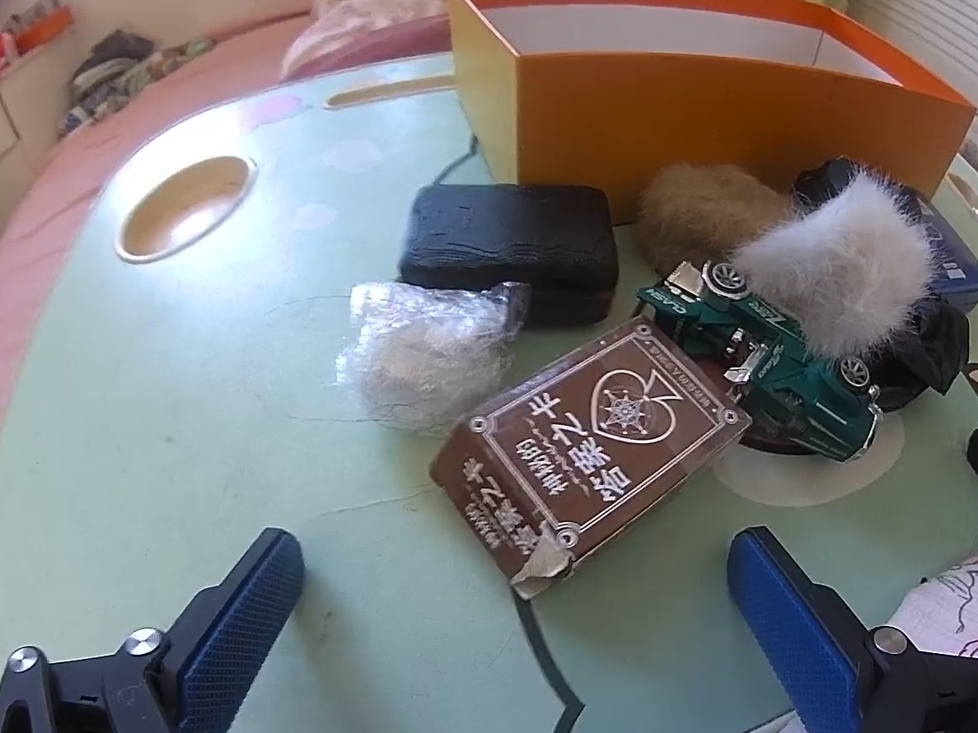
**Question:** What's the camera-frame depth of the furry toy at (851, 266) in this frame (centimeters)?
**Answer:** About 9 centimetres

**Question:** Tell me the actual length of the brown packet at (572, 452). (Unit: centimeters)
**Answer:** About 6 centimetres

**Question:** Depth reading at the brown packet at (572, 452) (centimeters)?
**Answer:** About 10 centimetres

